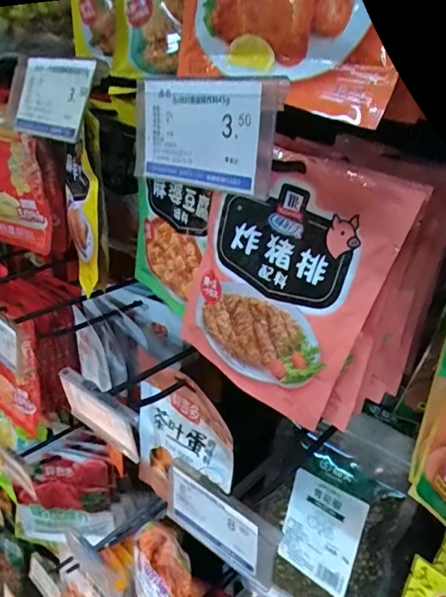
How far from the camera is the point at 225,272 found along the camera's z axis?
0.303 m

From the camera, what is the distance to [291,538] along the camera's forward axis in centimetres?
44.1

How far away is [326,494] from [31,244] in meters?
0.411

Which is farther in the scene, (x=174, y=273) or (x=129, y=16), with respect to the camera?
(x=174, y=273)

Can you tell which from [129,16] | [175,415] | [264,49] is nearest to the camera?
[264,49]

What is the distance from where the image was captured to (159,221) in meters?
0.398

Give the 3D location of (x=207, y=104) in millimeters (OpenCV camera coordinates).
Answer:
(-6, -77, 189)

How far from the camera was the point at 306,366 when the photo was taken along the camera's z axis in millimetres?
286

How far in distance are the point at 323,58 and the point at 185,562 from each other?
512 millimetres

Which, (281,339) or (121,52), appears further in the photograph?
(121,52)

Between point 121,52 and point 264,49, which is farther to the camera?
point 121,52

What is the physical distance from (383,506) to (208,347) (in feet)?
0.668

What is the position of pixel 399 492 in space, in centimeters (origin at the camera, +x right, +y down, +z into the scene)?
(14.5, 15.8, 38.7)

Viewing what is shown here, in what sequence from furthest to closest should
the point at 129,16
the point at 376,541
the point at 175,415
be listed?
the point at 175,415, the point at 376,541, the point at 129,16

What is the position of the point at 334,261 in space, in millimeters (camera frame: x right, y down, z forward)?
(60, -20, 256)

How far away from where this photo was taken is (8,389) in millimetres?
604

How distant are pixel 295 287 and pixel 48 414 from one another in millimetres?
478

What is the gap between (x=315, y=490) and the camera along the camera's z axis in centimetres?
42.6

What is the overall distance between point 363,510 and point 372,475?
1.17 inches

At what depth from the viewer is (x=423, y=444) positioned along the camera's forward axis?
0.313 metres

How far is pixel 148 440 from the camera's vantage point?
0.501 meters

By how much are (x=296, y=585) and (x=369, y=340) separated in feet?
0.949

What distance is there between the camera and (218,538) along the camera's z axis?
0.909 ft
